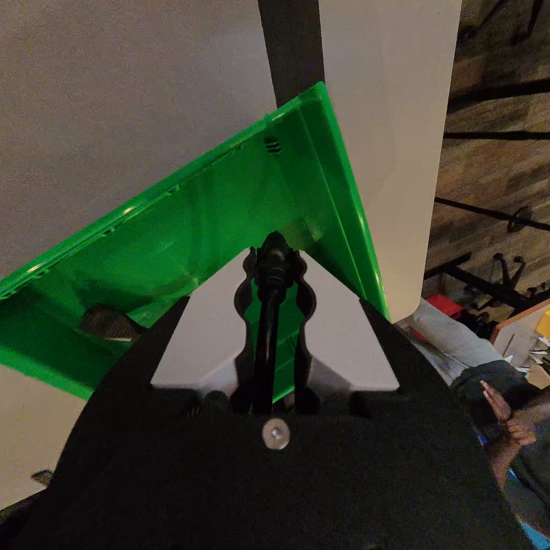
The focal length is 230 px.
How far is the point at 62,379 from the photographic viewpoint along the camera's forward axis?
207 mm

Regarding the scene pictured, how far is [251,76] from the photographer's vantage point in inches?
7.39

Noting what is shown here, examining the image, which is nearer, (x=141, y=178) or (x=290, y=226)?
(x=141, y=178)

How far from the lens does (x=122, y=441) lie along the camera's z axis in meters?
0.051

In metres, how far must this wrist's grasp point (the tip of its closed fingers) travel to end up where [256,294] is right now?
0.145

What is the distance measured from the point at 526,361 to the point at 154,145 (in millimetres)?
2854

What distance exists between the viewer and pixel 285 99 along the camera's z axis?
0.202 metres

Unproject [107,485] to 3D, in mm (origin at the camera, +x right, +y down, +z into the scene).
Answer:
(-31, 39, 42)

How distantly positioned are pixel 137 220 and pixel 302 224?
0.166m

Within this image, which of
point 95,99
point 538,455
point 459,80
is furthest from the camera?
point 459,80

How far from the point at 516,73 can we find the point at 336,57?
216.0 cm

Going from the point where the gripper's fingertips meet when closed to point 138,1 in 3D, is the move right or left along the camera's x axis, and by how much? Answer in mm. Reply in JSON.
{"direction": "left", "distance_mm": 90}

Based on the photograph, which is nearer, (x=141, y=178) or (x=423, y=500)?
(x=423, y=500)

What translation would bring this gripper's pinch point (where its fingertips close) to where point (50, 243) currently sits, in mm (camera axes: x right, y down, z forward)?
(-193, -12, 45)

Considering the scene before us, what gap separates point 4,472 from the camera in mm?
298

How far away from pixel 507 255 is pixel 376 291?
3.175 metres

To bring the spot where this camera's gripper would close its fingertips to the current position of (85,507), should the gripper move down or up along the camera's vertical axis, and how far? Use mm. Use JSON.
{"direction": "down", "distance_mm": 55}

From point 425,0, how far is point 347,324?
0.981 ft

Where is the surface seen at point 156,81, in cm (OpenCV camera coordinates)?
(-8.8, -14.4, 17.1)

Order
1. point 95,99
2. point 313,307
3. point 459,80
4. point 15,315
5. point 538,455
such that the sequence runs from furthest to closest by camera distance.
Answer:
point 459,80
point 538,455
point 15,315
point 95,99
point 313,307

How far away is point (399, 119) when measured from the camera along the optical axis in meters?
0.242

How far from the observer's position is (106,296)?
23.5 cm

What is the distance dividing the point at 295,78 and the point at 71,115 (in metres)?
0.175

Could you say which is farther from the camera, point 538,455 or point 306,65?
point 538,455

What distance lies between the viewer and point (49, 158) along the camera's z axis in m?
0.173

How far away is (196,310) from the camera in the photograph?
87 mm

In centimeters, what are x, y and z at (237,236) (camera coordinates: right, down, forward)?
(-4.1, -4.1, 24.8)
